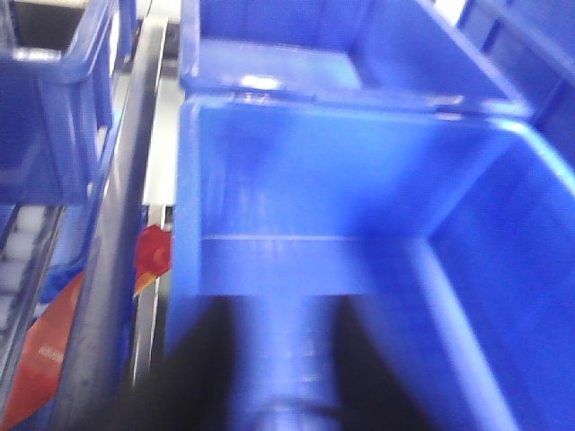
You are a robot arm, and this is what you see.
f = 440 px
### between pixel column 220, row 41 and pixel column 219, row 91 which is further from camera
pixel column 220, row 41

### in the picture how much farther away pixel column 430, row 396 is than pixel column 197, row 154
6.2 cm

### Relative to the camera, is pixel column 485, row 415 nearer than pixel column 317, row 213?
yes

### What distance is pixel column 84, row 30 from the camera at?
38.2 cm

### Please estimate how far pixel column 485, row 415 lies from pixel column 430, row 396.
5.0 cm

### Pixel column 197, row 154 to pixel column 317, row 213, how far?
18.8 cm

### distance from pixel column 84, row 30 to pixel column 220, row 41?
45.2 cm

